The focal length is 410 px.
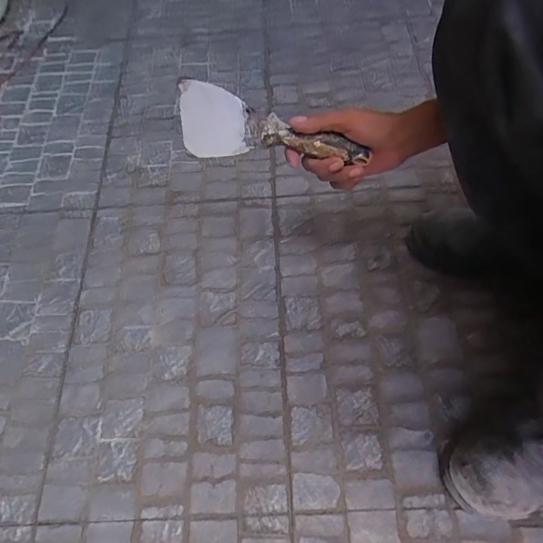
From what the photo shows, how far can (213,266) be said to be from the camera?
614mm

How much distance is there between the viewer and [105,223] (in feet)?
2.11

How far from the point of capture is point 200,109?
1.407 feet

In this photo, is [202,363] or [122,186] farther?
[122,186]

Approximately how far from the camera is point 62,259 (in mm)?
621

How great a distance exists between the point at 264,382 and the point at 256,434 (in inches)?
2.53

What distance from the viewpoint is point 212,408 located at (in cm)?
51.9

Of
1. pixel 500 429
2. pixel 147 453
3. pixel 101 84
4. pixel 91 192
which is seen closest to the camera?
pixel 500 429

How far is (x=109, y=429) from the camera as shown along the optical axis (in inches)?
20.19

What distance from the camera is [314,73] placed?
800mm

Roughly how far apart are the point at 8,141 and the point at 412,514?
858 mm

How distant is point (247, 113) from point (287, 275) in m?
0.24

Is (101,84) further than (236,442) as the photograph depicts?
Yes

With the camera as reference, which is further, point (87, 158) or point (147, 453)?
point (87, 158)

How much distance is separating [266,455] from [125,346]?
0.788 feet

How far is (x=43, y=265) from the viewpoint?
61.6 centimetres

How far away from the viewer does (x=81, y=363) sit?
0.55 m

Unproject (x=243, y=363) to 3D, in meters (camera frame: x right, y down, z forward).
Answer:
(-0.038, 0.122, 0.540)

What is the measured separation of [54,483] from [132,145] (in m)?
0.54

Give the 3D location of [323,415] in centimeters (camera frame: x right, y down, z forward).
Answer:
(6.5, 18.0, 50.9)

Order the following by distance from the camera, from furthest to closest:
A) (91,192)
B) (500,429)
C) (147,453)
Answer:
(91,192) → (147,453) → (500,429)

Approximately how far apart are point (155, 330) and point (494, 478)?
442mm

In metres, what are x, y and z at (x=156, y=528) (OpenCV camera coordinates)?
(-0.131, 0.292, 0.462)
